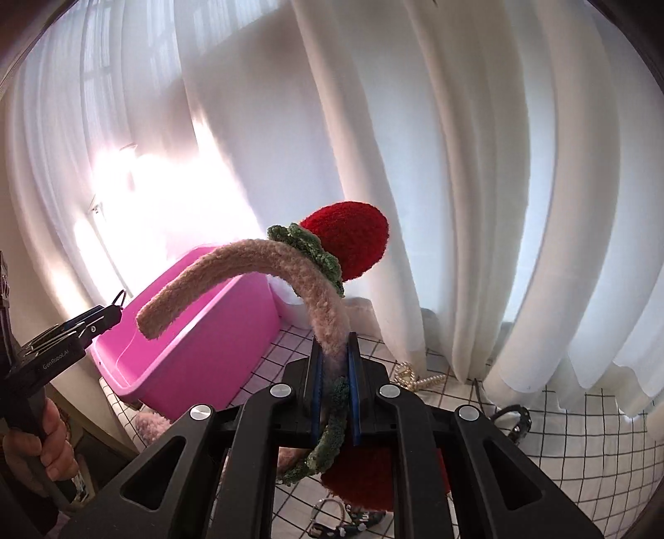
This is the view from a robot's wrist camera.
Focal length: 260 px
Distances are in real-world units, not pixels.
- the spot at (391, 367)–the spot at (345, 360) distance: 34.2 centimeters
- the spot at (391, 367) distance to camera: 41.6 centimeters
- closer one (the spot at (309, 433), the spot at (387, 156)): the spot at (309, 433)
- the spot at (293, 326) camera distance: 54.4 centimeters
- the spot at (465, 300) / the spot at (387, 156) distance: 19.8 centimeters
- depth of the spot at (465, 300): 25.6 centimeters
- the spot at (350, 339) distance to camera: 11.3 centimeters
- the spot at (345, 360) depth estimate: 10.7 centimeters
